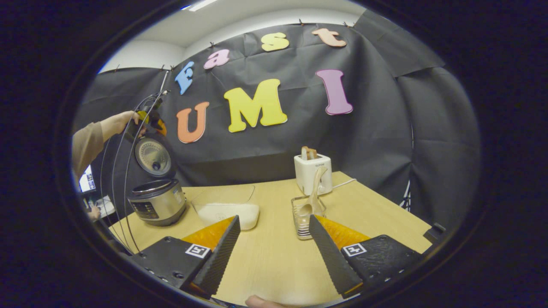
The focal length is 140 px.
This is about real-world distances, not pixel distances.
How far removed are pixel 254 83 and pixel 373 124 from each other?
72.8 cm

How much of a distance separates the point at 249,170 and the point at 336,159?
1.656 ft

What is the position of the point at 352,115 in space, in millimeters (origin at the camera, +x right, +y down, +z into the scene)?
(432, -307, 615)

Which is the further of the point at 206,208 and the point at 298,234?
the point at 206,208

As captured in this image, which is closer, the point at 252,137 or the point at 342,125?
the point at 342,125

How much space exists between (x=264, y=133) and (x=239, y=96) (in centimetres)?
31.1

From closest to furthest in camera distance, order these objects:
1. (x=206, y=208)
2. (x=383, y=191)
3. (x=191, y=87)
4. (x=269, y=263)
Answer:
(x=269, y=263) → (x=206, y=208) → (x=383, y=191) → (x=191, y=87)

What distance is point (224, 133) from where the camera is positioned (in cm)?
80.5

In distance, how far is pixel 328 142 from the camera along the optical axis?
0.697 metres

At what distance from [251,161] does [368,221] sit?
66.9 centimetres

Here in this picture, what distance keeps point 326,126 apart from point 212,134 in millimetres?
682

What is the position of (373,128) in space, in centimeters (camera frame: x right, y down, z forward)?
(55.8, -23.3, 59.6)

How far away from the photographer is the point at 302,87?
637 mm

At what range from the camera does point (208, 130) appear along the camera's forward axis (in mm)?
825

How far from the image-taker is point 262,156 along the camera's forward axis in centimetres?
78.0

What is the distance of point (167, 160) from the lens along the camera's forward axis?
507 mm

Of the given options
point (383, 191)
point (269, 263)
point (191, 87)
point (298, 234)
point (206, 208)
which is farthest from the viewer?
point (191, 87)

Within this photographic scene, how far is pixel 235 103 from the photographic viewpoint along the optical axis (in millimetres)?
750

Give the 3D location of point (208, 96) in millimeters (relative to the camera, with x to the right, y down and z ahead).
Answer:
(-431, -545, 791)

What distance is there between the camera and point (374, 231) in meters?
0.248

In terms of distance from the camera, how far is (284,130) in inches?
28.24

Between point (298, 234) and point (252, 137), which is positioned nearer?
point (298, 234)

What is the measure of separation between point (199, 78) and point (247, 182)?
971 mm
